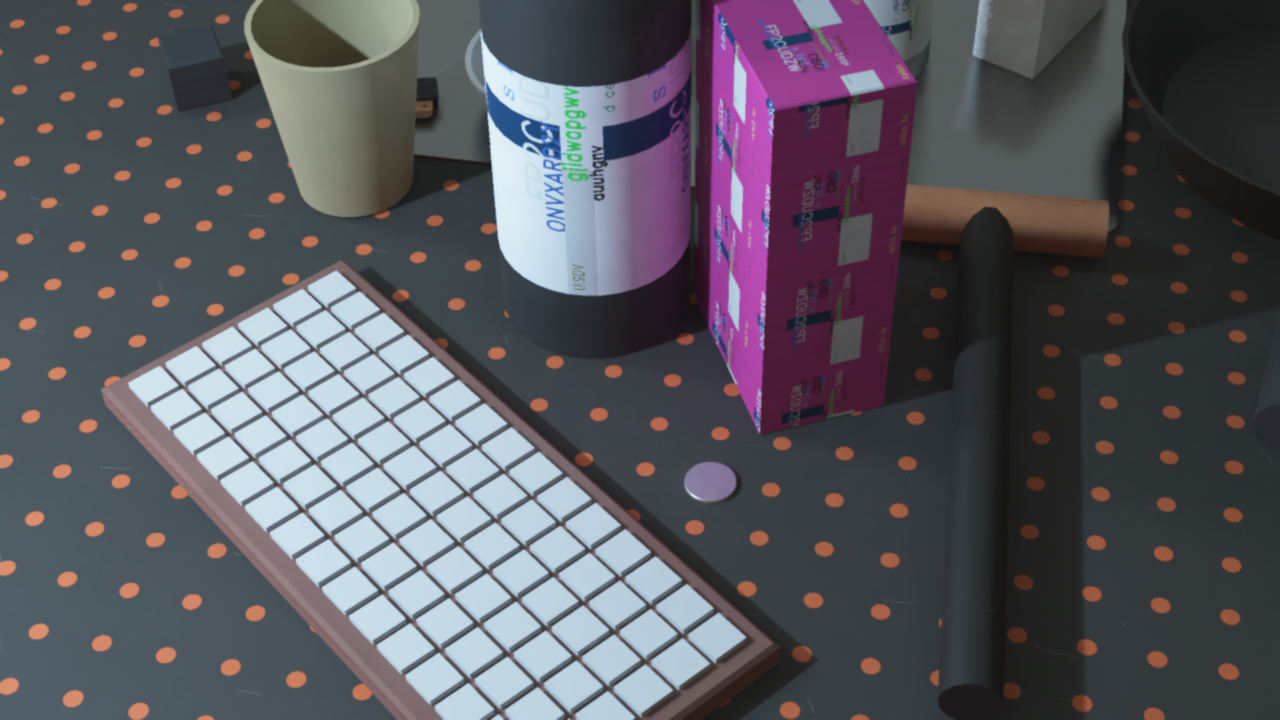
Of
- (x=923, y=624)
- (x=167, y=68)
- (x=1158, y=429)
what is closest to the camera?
(x=923, y=624)

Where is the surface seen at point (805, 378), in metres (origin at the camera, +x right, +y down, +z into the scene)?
(0.071, 0.008, 0.859)

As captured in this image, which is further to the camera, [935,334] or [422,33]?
[422,33]

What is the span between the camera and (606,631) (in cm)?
78.0

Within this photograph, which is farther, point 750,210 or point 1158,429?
point 1158,429

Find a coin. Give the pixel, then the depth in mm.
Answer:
(710,482), 854 mm

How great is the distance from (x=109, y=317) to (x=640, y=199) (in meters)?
0.267

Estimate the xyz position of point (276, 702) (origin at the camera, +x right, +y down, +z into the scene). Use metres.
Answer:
(-0.142, 0.134, 0.779)

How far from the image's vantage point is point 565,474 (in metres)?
0.843

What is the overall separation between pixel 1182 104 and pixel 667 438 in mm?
353

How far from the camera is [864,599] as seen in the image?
811 millimetres

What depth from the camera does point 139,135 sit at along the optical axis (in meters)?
1.031

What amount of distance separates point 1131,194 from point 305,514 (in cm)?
44.0

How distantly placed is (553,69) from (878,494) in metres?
0.227

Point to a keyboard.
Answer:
(430, 521)

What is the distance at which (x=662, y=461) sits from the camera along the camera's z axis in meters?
0.866

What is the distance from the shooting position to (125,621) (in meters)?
0.808

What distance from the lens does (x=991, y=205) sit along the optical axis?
940 millimetres

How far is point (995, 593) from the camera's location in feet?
2.560
